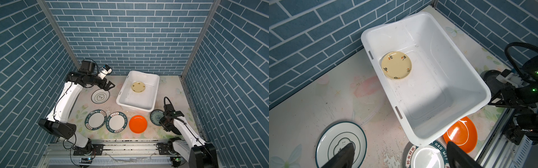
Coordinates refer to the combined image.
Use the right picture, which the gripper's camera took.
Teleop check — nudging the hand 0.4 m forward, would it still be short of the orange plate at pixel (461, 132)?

no

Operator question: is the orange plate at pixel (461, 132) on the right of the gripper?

yes

